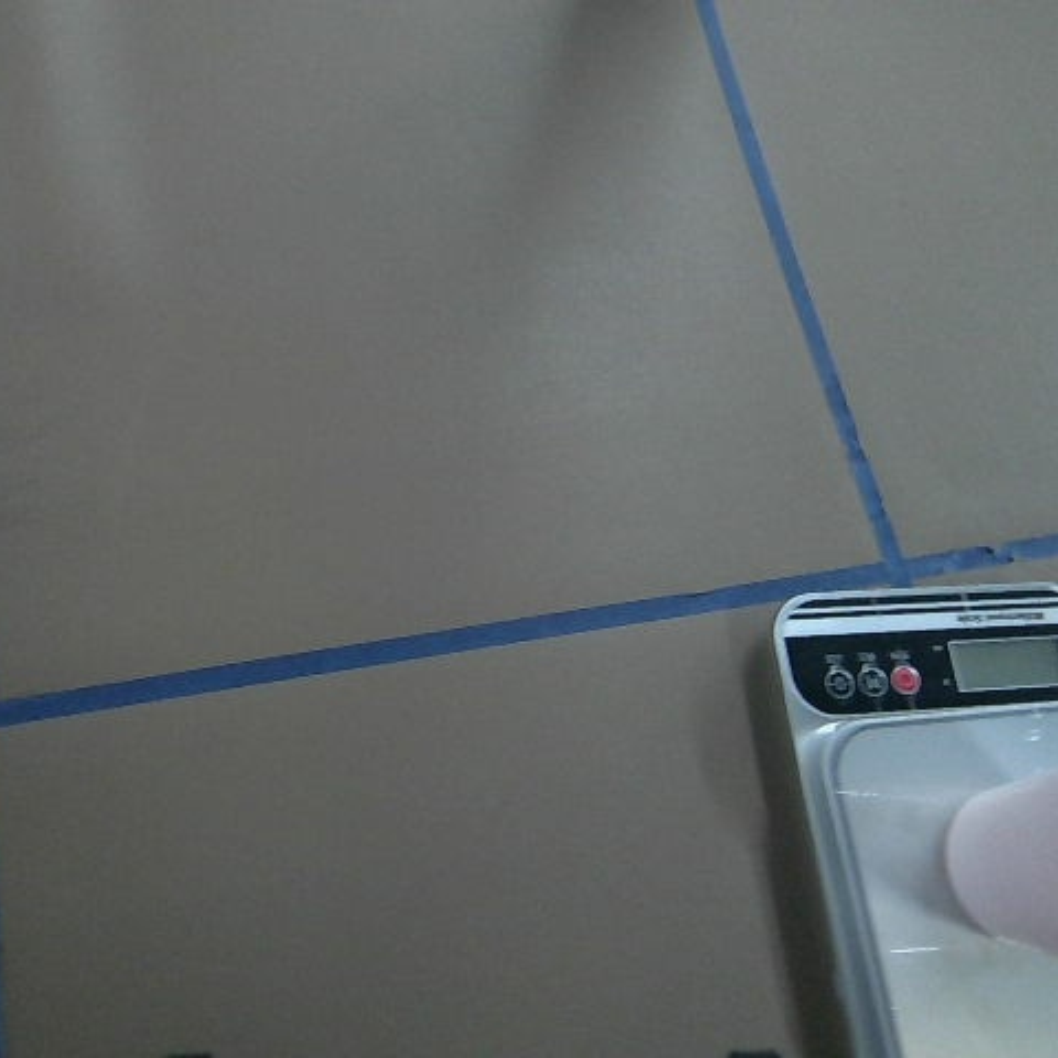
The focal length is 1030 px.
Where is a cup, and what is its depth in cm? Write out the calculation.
Location: (1026, 838)
Endpoints: (1023, 779), (1023, 942)
Span in pixels = 942 - 779 = 163 px
True span ~ 5.5 cm
Distance = focal length * true span / span in pixels = 1030 * 5.5 / 163 = 34.8 cm
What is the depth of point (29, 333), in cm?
44.3
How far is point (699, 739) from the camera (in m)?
0.426
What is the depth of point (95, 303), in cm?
45.1
